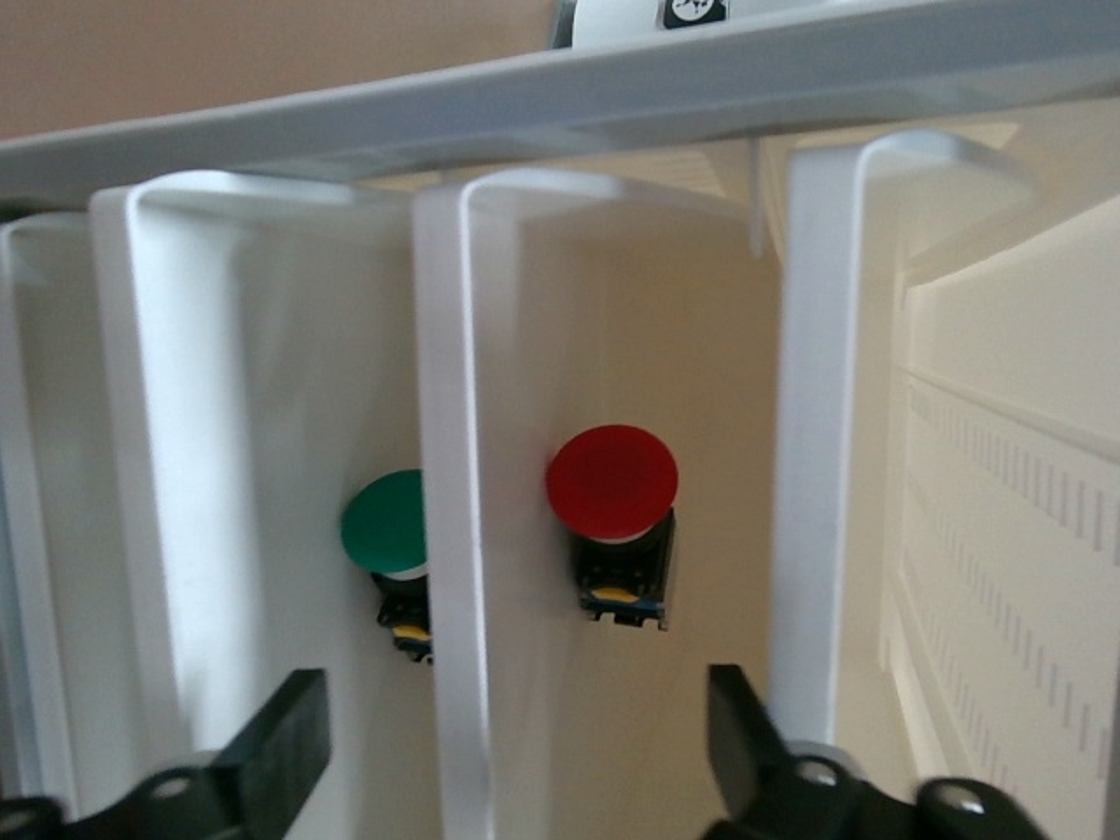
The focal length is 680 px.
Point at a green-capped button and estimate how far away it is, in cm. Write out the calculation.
Pixel: (382, 520)
Edges: (383, 478), (383, 574)
Span in the image = 574 − 478 = 96 px
Real span ≈ 3.1 cm
Depth = focal length × real span / span in the image = 680 × 3.1 / 96 = 22.0 cm
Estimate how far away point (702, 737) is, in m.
0.374
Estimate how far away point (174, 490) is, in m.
0.150
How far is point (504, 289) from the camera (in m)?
0.156
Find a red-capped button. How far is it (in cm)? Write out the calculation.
Pixel: (613, 476)
Edges: (568, 526), (657, 437)
Span in the image = √((657 − 568)² + (526 − 437)²) = 126 px
Real span ≈ 3.7 cm
Depth = focal length × real span / span in the image = 680 × 3.7 / 126 = 20.0 cm
